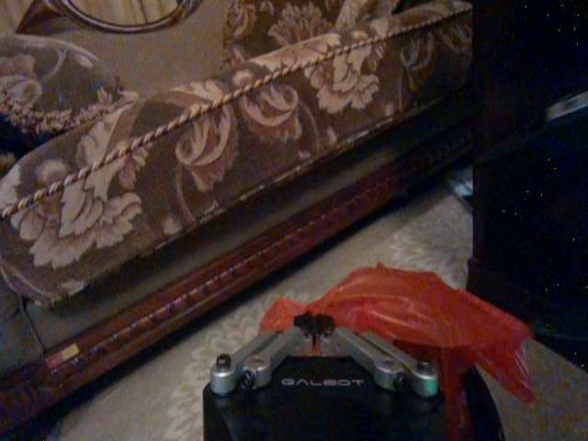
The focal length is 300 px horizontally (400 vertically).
Estimate depth: the surface at (28, 263). [meters] Just the number.
0.519
Would the surface at (227, 192) be farther from the viewpoint than the surface at (571, 223)? Return a boolean.
true
What's the z-distance of the surface at (128, 123) from the camera? [meters] Just the number.
0.584
What's the z-distance of the surface at (503, 91) from the camera? [meters] Just the number.
0.500
